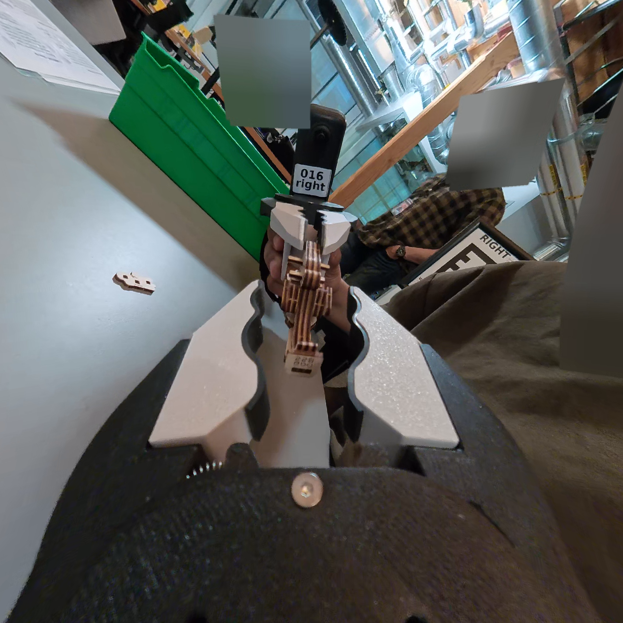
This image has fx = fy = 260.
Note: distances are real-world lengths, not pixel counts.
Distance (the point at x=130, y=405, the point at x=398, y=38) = 485 cm
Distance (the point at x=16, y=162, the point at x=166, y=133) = 20 cm
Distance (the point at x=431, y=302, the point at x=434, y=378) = 33 cm
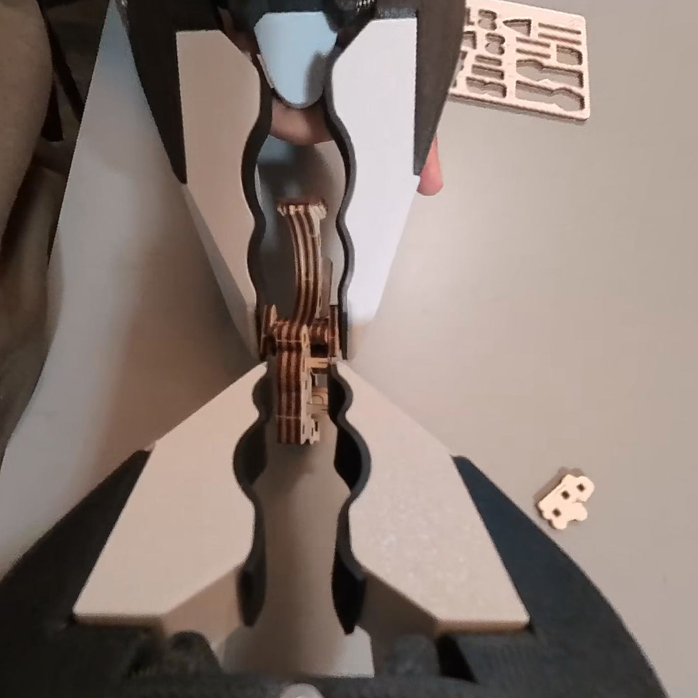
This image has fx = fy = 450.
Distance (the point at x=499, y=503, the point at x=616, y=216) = 24 cm
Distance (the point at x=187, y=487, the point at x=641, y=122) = 34 cm
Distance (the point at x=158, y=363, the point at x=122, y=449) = 4 cm
